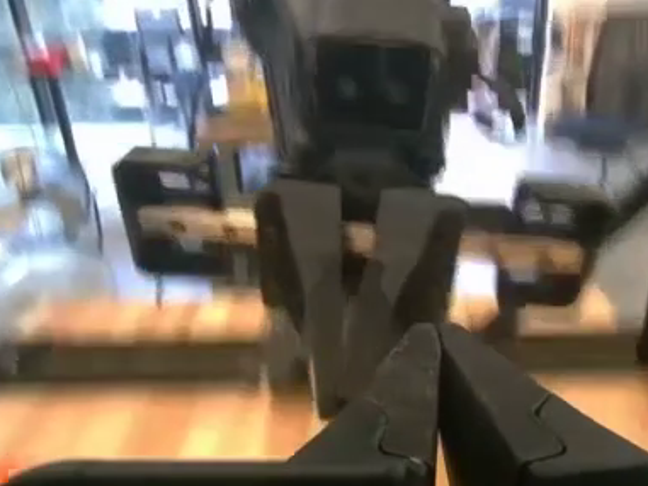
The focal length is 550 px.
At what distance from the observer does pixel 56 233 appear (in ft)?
10.32

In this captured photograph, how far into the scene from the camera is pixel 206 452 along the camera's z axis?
515 millimetres

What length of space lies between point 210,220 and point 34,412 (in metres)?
0.49

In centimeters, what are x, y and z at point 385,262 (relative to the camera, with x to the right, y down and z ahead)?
(2.1, 0.6, 18.0)

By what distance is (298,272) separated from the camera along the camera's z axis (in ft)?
0.59

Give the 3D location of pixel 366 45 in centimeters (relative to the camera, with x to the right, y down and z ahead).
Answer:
(1.5, -6.9, 19.2)

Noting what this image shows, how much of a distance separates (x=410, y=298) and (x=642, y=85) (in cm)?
349.5

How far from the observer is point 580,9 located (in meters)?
3.20

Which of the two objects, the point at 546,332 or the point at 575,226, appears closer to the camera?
the point at 575,226

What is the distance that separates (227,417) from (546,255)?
0.43 m

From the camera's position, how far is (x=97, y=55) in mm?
3865

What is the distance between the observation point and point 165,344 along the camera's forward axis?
667 mm

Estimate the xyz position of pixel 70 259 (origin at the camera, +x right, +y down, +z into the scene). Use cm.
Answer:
(-132.1, 8.6, 308.6)

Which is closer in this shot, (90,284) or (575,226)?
(575,226)

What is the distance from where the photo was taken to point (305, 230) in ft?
0.61

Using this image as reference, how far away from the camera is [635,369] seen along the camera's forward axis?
1.805 ft

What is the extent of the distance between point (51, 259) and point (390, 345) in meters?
3.28

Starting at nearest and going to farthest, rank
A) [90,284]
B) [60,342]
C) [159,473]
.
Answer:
[159,473] → [60,342] → [90,284]

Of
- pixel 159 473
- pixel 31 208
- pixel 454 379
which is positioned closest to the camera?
pixel 159 473

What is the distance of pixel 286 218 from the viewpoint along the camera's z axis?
0.621 ft

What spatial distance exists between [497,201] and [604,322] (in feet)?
1.65

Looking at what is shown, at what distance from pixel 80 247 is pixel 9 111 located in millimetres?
1568

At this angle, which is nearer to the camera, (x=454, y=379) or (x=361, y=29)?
(x=454, y=379)
